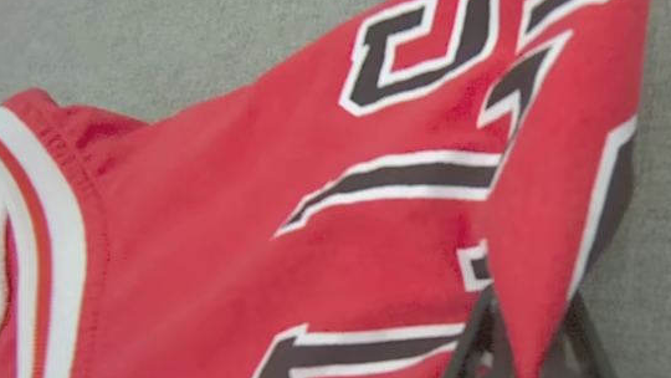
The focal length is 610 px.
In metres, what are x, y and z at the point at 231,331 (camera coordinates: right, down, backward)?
(-0.022, 0.032, -0.146)

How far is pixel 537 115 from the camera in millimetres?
98

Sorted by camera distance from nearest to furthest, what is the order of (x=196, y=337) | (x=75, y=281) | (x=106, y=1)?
(x=196, y=337) < (x=75, y=281) < (x=106, y=1)

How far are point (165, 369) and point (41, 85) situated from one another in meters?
0.203

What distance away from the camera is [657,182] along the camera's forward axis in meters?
0.114

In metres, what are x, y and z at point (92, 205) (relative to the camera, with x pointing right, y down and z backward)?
(-0.067, 0.006, -0.198)

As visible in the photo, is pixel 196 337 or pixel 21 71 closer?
pixel 196 337

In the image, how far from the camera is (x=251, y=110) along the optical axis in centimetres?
17.7

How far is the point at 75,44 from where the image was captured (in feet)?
1.031

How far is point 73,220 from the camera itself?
198 mm

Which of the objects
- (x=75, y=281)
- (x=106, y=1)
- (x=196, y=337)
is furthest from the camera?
(x=106, y=1)

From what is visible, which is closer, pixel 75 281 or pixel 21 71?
pixel 75 281

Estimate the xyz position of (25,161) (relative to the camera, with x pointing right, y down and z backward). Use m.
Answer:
(-0.090, -0.007, -0.214)

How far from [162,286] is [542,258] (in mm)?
112

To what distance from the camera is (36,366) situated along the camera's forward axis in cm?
18.4

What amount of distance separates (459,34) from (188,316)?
0.293 ft

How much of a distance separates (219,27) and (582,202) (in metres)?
0.182

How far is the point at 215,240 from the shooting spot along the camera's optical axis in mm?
166

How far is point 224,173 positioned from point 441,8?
0.072 metres

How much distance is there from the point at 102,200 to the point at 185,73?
2.49 inches

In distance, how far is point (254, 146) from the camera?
173 millimetres

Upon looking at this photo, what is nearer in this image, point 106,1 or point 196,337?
point 196,337

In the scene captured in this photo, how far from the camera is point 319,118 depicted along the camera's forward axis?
6.28 inches
